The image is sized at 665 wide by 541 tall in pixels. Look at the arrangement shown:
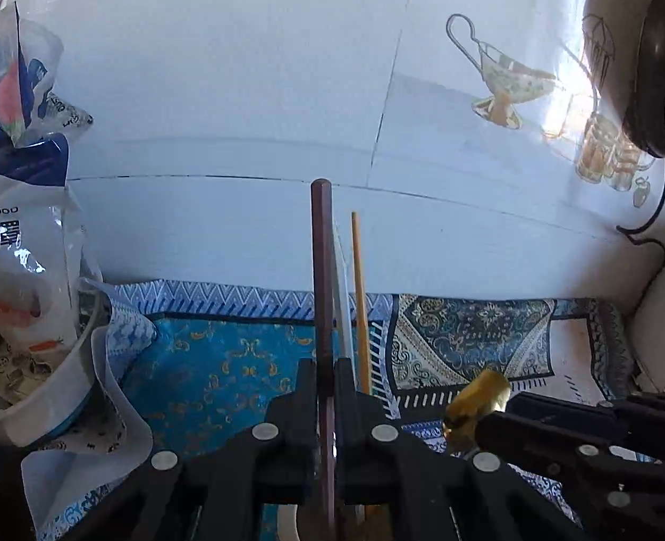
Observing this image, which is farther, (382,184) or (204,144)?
(382,184)

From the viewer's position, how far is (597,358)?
14.14 inches

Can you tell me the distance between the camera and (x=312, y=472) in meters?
0.068

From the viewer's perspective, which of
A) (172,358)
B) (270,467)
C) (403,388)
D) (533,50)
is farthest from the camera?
(403,388)

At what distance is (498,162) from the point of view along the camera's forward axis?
0.828 feet

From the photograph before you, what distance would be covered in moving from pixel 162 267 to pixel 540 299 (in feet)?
1.457

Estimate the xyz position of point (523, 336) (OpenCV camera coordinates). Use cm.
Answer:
(24.9, 8.3, 36.5)

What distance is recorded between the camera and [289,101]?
20.9 cm

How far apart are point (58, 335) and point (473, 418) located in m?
0.253

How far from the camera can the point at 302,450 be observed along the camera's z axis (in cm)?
7.1

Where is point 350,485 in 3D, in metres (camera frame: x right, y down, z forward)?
(0.004, 0.049, 0.063)

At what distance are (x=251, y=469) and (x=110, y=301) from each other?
16.1 centimetres

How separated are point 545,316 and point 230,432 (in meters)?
0.399

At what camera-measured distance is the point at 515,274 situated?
33.4 cm

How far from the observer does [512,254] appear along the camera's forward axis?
0.316 m

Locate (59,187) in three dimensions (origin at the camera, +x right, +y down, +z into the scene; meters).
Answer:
(-0.143, -0.046, 0.123)

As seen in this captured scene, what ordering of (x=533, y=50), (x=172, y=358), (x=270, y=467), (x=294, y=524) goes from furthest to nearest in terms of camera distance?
(x=172, y=358) → (x=533, y=50) → (x=294, y=524) → (x=270, y=467)

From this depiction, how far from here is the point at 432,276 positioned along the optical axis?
1.052ft

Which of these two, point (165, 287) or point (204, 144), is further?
point (165, 287)

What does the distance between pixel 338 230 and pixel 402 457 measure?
0.225m

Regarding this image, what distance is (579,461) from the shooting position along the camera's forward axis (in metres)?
0.066

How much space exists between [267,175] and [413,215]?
0.422 ft

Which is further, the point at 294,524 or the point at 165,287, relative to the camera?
the point at 165,287
